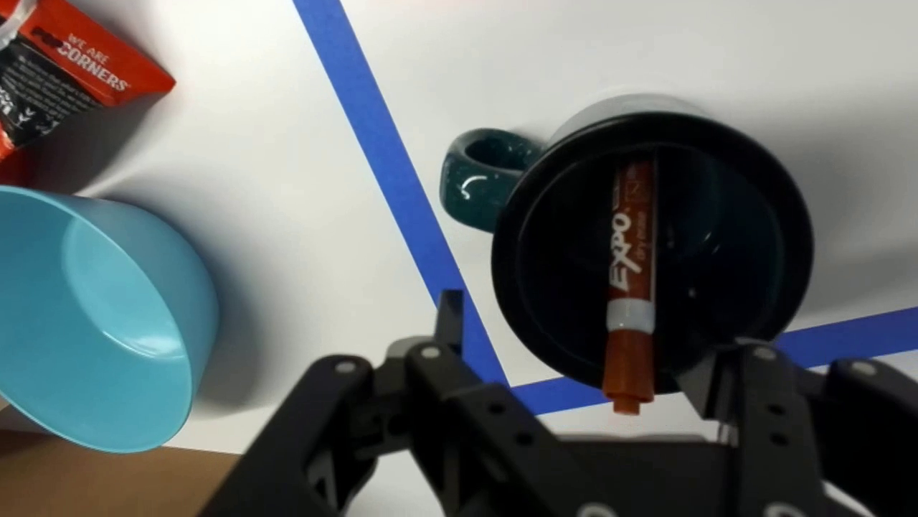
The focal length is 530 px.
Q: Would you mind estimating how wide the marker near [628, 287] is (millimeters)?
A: 16 mm
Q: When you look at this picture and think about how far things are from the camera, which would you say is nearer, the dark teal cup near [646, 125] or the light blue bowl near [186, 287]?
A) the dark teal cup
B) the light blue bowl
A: A)
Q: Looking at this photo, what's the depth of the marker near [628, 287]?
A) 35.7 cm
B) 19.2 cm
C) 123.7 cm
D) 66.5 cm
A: B)
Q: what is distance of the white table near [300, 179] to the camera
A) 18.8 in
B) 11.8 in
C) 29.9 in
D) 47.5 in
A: B)
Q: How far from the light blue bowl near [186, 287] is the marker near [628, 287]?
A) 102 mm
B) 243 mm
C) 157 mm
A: B)
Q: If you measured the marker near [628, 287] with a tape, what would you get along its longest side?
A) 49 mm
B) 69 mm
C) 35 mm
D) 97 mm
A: D)
